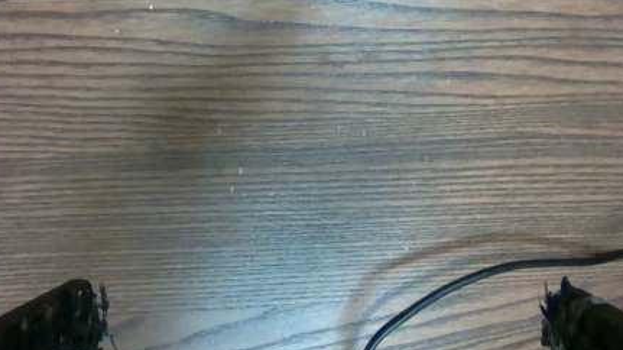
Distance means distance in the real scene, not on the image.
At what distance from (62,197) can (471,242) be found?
21.5 cm

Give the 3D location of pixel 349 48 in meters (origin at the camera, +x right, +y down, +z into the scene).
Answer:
(0.018, -0.061, 0.223)

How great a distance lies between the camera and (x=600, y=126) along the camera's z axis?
240 millimetres

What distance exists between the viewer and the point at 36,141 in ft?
0.757

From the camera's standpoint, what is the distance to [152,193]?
0.241m

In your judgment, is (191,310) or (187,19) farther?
(191,310)

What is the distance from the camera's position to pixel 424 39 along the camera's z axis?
0.223 meters

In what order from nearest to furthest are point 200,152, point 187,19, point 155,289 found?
1. point 187,19
2. point 200,152
3. point 155,289

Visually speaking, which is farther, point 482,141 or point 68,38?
point 482,141

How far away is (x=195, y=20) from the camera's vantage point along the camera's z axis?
216 millimetres

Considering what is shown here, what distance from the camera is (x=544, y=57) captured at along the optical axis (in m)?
0.228

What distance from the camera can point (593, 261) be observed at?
0.265m

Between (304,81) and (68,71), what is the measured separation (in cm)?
11.0

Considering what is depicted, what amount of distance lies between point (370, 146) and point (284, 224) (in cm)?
6.1

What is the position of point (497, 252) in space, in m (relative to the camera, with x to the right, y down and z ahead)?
(0.104, 0.043, 0.261)

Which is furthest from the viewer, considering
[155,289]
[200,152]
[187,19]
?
[155,289]

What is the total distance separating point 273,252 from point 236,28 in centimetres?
11.7

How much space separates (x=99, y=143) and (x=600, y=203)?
0.266 metres

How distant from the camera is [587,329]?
8.3 centimetres

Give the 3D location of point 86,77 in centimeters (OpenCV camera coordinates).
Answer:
(-10.6, -4.6, 22.2)

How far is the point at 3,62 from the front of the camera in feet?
0.718

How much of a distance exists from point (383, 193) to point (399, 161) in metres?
0.019

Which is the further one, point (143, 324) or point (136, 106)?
point (143, 324)
